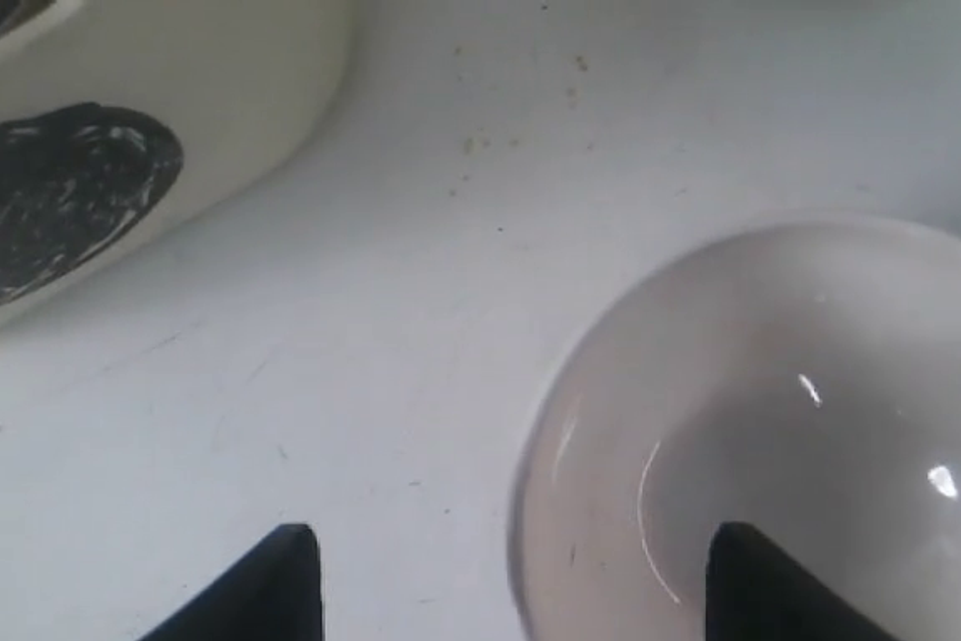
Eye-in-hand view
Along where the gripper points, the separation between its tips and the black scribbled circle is 3.4 cm.
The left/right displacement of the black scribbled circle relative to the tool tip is 7.1 cm to the left.
